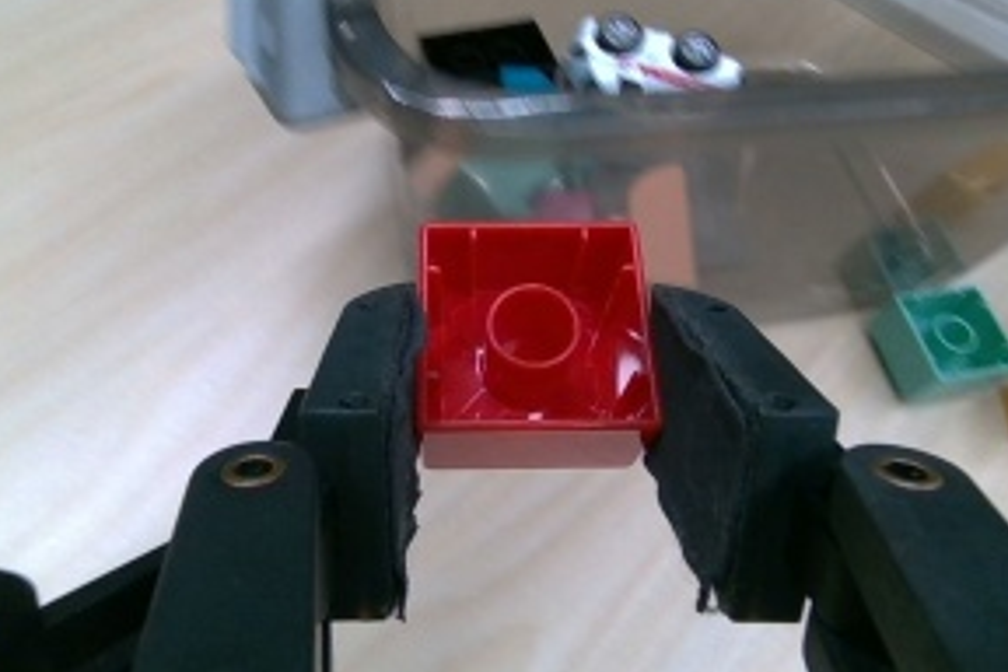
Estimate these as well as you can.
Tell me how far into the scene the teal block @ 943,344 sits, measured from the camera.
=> approximately 24.8 cm
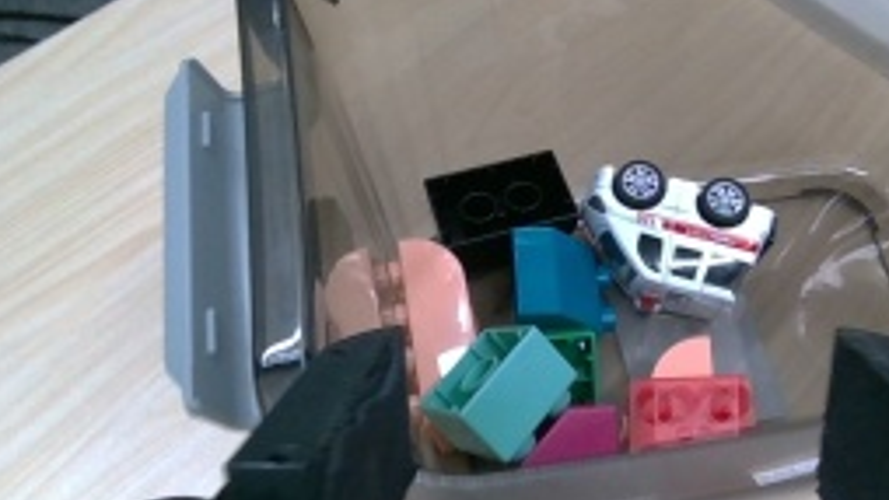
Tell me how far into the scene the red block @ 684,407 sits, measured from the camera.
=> approximately 22.6 cm
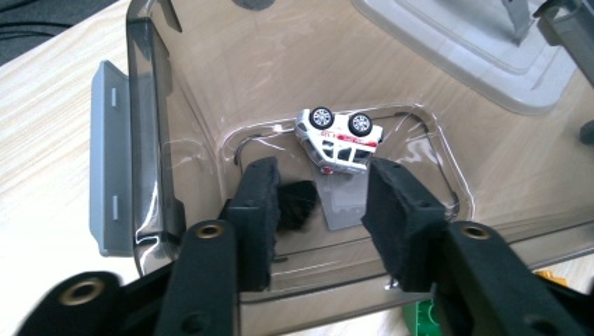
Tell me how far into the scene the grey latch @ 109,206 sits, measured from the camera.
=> approximately 11.7 cm
